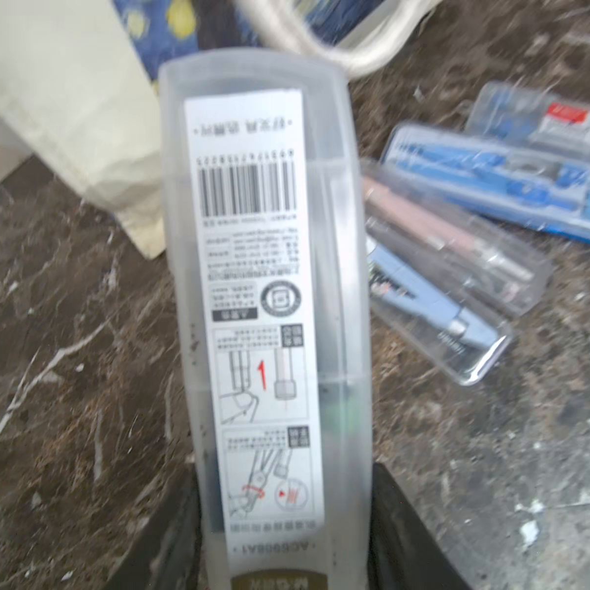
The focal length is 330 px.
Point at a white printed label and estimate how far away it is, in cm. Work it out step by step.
Position in the image: (244, 130)
Endpoints: (207, 336), (314, 329)
Size in pixels = sqrt((314 - 207)^2 + (336 - 329)^2) = 107 px
Real size: about 2.2 cm
Depth = focal length * real size / size in pixels = 330 * 2.2 / 107 = 6.8 cm
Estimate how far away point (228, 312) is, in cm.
6.8
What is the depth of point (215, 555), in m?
0.077
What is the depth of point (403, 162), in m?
0.242
